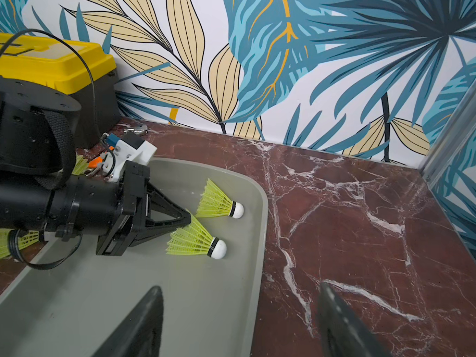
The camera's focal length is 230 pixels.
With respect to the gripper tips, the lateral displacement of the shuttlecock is 61 millimetres to the left.
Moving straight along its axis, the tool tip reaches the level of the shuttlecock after 185 millimetres.
